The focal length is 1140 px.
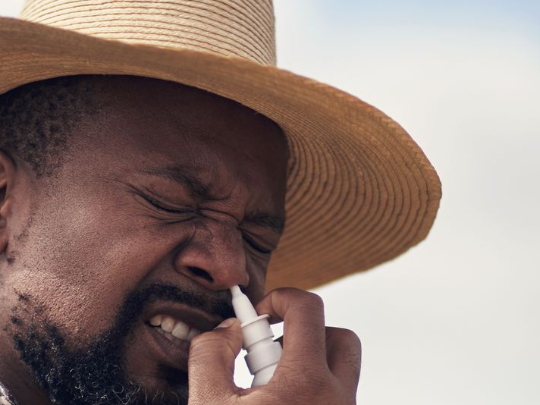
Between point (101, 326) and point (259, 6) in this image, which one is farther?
point (259, 6)

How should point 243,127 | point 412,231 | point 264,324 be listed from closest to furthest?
point 264,324
point 243,127
point 412,231

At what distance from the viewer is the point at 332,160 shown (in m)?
2.16

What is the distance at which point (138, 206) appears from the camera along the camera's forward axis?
1.74 meters

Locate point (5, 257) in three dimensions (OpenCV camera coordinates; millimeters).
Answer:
(-424, 88, 1826)

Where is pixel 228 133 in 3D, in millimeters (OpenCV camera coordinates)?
(-66, -108, 1839)

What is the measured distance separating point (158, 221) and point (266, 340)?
0.96ft

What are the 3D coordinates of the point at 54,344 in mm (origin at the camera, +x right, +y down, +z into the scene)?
(-328, 215, 1715)

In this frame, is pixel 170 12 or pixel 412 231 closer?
pixel 170 12

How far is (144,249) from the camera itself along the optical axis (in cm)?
170

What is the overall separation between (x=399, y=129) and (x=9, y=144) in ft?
2.13

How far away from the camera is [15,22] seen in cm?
164

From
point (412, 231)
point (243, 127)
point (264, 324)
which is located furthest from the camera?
point (412, 231)

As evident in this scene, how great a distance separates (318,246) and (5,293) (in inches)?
34.8

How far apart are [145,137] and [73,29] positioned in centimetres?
24

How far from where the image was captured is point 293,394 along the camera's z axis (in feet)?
4.42

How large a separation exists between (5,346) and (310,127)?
633mm

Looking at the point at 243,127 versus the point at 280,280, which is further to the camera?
the point at 280,280

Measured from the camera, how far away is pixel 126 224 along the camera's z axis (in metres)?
1.72

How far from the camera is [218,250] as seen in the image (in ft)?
5.71

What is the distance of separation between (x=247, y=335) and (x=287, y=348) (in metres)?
0.12

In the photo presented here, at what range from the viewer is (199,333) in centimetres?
174

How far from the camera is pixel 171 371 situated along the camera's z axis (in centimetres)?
171
